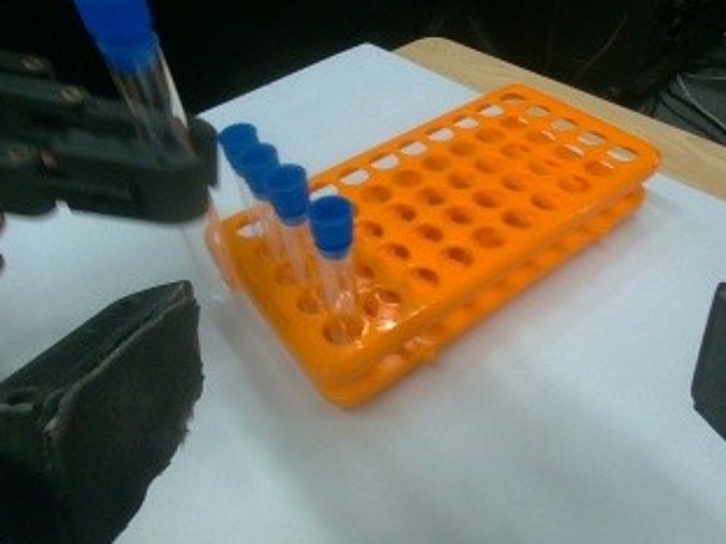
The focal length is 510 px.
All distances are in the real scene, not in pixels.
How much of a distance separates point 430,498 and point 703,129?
1640 mm

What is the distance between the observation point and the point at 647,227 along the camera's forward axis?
1.031ft

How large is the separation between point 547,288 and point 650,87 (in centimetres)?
154.4

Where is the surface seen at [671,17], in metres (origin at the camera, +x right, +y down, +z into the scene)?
(0.906, -0.749, 1.427)

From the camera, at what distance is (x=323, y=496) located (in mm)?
225

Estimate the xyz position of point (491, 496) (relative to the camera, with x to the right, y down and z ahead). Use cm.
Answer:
(5.6, 9.7, 21.6)

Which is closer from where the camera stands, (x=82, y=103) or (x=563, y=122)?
(x=82, y=103)

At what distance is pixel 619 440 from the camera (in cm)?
22.5

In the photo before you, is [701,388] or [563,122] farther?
[563,122]

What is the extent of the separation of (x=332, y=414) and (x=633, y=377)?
15.1 centimetres

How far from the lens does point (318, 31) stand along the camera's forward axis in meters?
1.219

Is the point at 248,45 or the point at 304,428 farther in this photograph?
the point at 248,45

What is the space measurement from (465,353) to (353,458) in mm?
79

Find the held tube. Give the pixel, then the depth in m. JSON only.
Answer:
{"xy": [131, 64], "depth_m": 0.134}

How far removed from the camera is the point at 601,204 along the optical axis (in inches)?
10.62

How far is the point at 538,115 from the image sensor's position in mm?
334

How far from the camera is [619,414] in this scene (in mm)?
233

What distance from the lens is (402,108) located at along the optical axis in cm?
44.5
